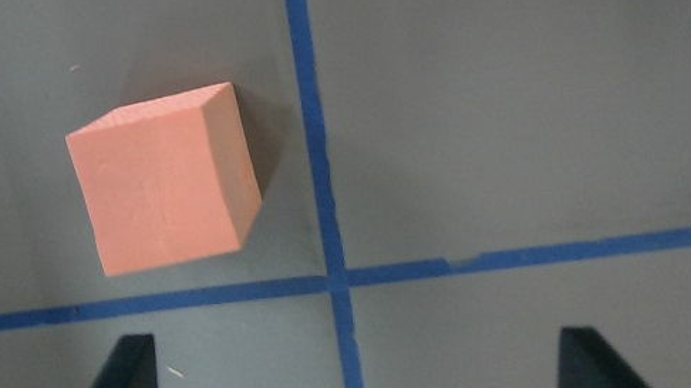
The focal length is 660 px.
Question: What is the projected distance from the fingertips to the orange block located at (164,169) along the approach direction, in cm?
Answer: 14 cm.

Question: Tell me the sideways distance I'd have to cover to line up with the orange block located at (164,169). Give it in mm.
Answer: 77 mm left or so.

